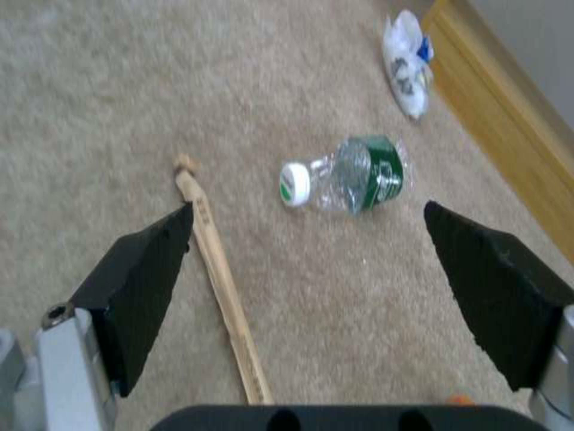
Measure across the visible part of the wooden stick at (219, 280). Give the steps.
True size ≈ 1.8 cm
Edge pixels: (211, 283), (232, 276)
Apparent size = sqrt((232 - 211)^2 + (283 - 276)^2) = 22 px
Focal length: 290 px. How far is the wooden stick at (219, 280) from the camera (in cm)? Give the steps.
Distance = focal length * true size / apparent size = 290 * 1.8 / 22 = 23.7 cm
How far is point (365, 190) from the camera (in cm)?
34.1
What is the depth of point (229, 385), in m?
0.222
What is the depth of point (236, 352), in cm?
22.7
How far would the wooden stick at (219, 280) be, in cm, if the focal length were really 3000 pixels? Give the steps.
Distance = focal length * true size / apparent size = 3000 * 1.8 / 22 = 245.5 cm
